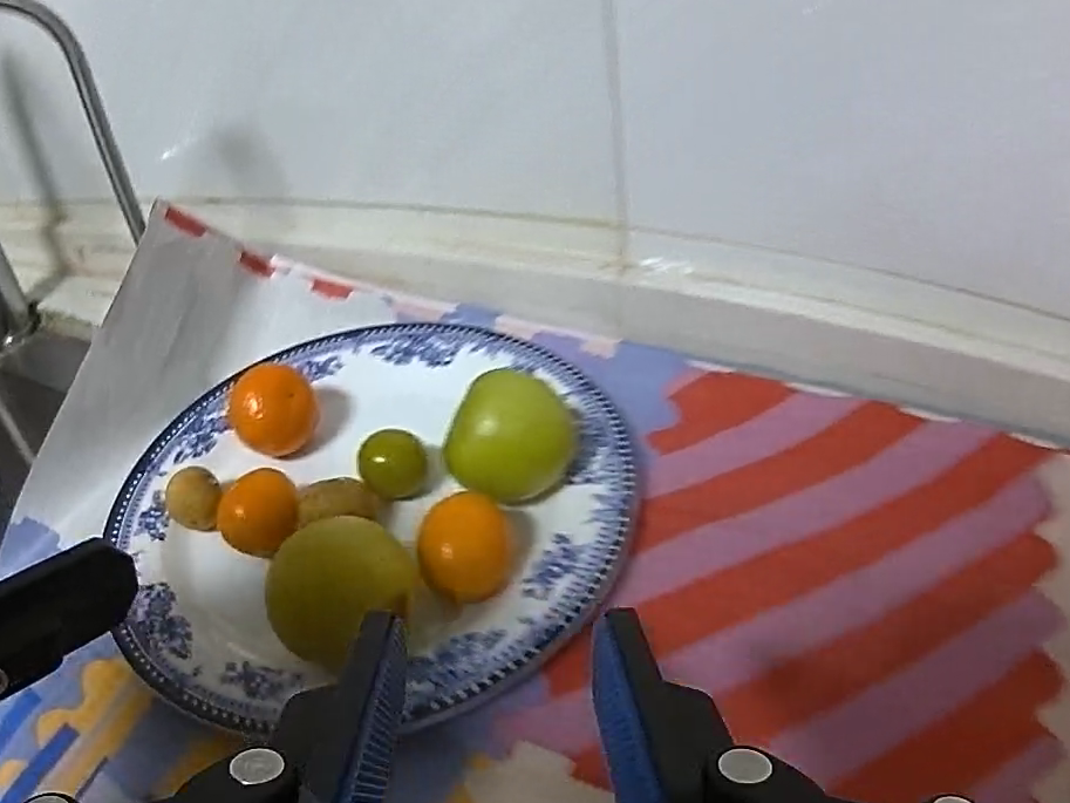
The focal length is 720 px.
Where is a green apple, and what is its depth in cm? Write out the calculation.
Pixel: (510, 441)
Endpoints: (456, 411), (570, 463)
Size in the image = √((570 - 456)² + (463 - 411)²) = 125 px
Physical size ≈ 4.5 cm
Distance from the camera = focal length · physical size / size in the image = 720 · 4.5 / 125 = 25.9 cm
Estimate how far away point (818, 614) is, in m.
0.22
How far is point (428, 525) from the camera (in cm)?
23.8
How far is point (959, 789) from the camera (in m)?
0.17
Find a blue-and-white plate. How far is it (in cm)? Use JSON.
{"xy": [197, 637], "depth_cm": 23.7}
